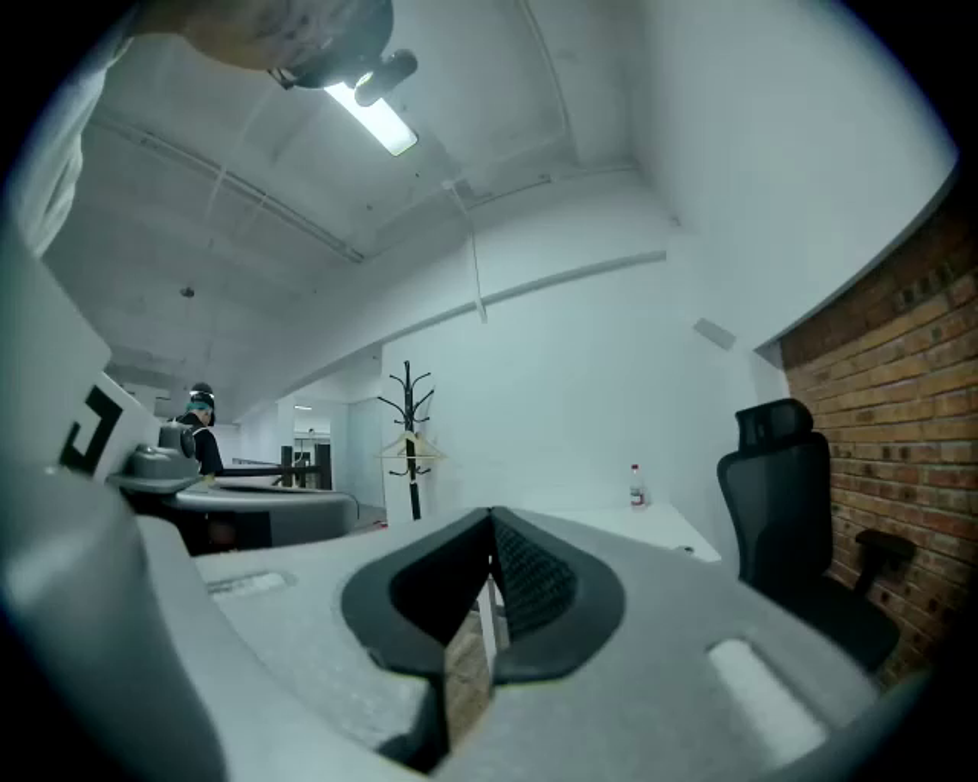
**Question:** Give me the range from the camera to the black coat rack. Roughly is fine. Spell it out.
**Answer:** fifty-seven inches

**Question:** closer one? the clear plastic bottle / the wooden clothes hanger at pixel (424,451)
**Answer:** the clear plastic bottle

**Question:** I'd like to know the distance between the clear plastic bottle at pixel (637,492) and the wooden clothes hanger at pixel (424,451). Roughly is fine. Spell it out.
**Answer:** forty-eight inches

